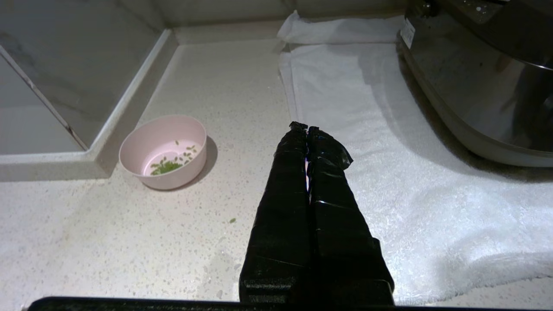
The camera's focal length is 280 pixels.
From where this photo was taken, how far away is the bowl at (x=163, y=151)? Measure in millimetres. Approx. 430 mm
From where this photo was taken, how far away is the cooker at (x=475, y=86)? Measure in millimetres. Approx. 300 mm
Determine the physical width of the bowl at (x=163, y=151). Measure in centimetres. Approx. 11.6 cm
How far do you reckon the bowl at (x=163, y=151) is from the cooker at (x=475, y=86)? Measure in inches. Approx. 16.3 in
